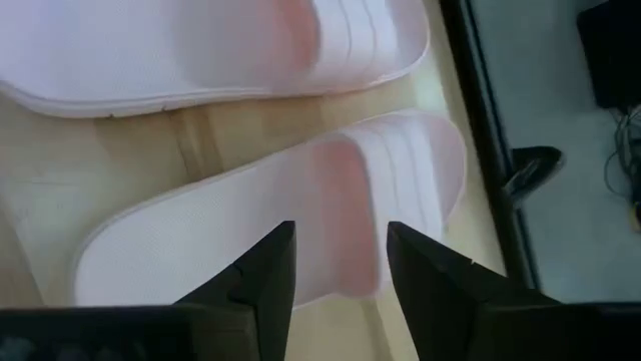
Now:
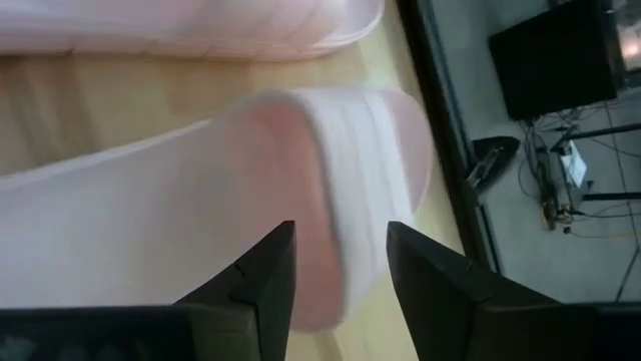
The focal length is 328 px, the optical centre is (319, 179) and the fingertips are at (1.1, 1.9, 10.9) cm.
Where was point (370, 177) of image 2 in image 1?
[407, 192]
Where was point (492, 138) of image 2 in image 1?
[532, 148]
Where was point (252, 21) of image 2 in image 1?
[326, 78]
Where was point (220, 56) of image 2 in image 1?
[301, 95]
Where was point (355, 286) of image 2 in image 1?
[385, 274]
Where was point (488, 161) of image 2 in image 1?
[528, 170]
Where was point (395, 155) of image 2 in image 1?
[428, 170]
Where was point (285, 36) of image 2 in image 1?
[350, 81]
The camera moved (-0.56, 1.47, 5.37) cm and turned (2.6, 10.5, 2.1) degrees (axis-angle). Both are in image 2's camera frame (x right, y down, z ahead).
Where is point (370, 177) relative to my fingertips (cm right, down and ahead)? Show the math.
Match in image 1: (407, 192)
Lens distortion: small
With the camera's turn undone = (407, 192) rotated by (-2.6, -10.5, -2.1) degrees = (346, 204)
Parallax in y = 204 - 177 = 27 px
Pixels from centre = 204 - 179 = 25 px
Depth = (focal length * move down - pixels from centre * move ahead) / parallax = (328 * 1.47 - 25 * 5.37) / 27 = (482.16 - 134.25) / 27 = 347.91 / 27 = 12.9 cm
Right of the camera = (x - centre x) * depth / focal length = (370 - 319) * 12.9 / 328 = 2.0 cm
Down from the camera = (y - centre y) * depth / focal length = (177 - 179) * 12.9 / 328 = -0.1 cm
Offset = (right, down, depth) - fingertips = (2.0, -0.1, 12.9) - (1.1, 1.9, 10.9) = (0.9, -2.0, 2.0) cm
Between the fingers? no
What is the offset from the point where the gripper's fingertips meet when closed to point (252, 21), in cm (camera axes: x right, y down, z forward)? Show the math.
Match in image 1: (326, 78)
Lens distortion: small
With the camera's turn undone = (326, 78) rotated by (-2.6, -10.5, -2.1) degrees = (262, 94)
Parallax in y = 94 - 21 = 73 px
Pixels from centre = 94 - 179 = -85 px
Depth = (focal length * move down - pixels from centre * move ahead) / parallax = (328 * 1.47 - (-85) * 5.37) / 73 = (482.16 - (-456.45)) / 73 = 938.61 / 73 = 12.9 cm
Right of the camera = (x - centre x) * depth / focal length = (252 - 319) * 12.9 / 328 = -2.6 cm
Down from the camera = (y - centre y) * depth / focal length = (21 - 179) * 12.9 / 328 = -6.2 cm
Offset = (right, down, depth) - fingertips = (-2.6, -6.2, 12.9) - (1.1, 1.9, 10.9) = (-3.7, -8.1, 2.0) cm
Between the fingers? no
